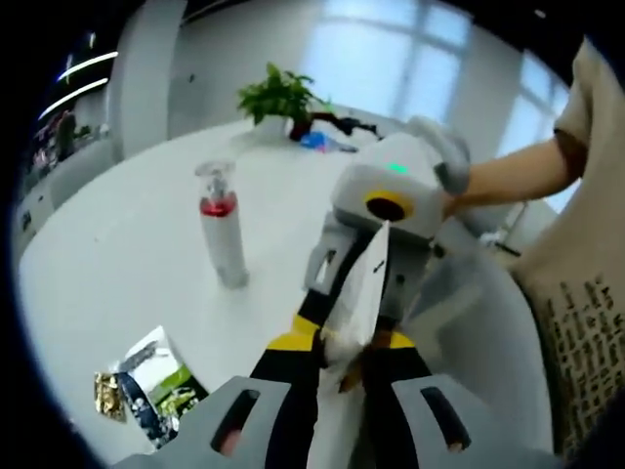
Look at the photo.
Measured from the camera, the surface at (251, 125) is 1128 millimeters away.
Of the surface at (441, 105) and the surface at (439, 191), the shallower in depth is the surface at (439, 191).
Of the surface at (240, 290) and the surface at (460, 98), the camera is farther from the surface at (460, 98).
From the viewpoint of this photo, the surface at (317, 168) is 663 millimeters away.
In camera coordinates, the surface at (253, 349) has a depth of 205 millimeters.
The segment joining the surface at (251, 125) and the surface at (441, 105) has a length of 1822 millimeters.
